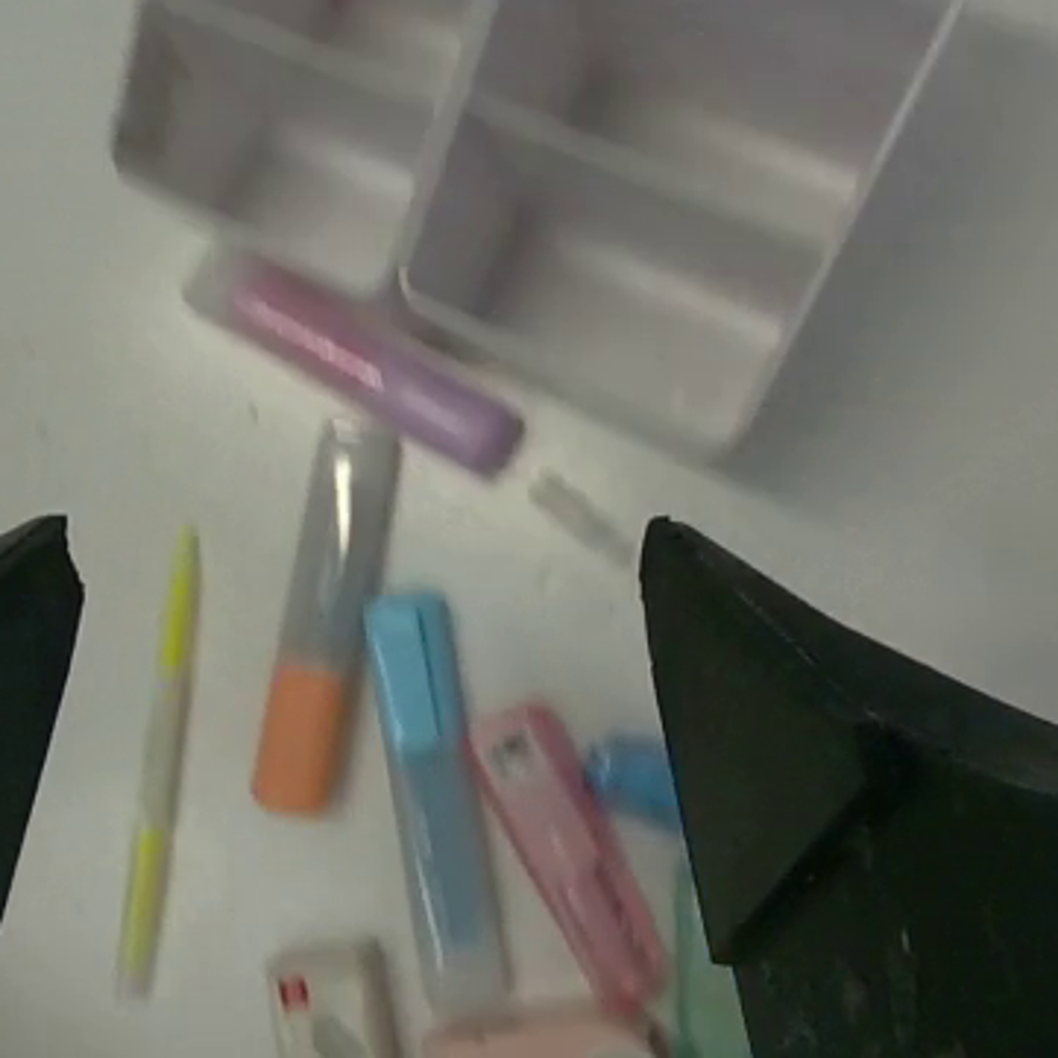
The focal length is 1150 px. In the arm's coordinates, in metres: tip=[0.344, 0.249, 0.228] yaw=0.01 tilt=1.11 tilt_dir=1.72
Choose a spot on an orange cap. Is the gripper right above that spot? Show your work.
Orange cap: pixel (306, 713)
Going straight down, the gripper lands at: (566, 606)
Error right in the image ≈ -0.075 m
Error up in the image ≈ -0.031 m
Image right, in the arm's axes = (cos(yaw), sin(yaw)) = (cos(0.01), sin(0.01)) = (1.000, 0.010)
Image up, in the arm's axes = (-sin(yaw), cos(yaw)) = (-0.010, 1.000)
Move = error right × image right + error up × image up = -0.075 × (1.000, 0.010) + (-0.031) × (-0.010, 1.000) = (-0.075, -0.032) m
Goal = tip + move = (0.344, 0.249) + (-0.075, -0.032) = (0.269, 0.217) m
Length of the move = √((-0.075)² + (-0.032)²) = 0.082 m
Lined up (within 0.02 m)? 0.082 ≥ 0.02, so no
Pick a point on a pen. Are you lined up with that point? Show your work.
Pen: pixel (145, 904)
Going straight down, the gripper lands at: (566, 606)
Error right in the image ≈ -0.133 m
Error up in the image ≈ -0.091 m
Image right, in the arm's axes = (cos(yaw), sin(yaw)) = (cos(0.01), sin(0.01)) = (1.000, 0.010)
Image up, in the arm's axes = (-sin(yaw), cos(yaw)) = (-0.010, 1.000)
Move = error right × image right + error up × image up = -0.133 × (1.000, 0.010) + (-0.091) × (-0.010, 1.000) = (-0.132, -0.092) m
Goal = tip + move = (0.344, 0.249) + (-0.132, -0.092) = (0.212, 0.157) m
Length of the move = √((-0.132)² + (-0.092)²) = 0.161 m
Lined up (within 0.02 m)? 0.161 ≥ 0.02, so no
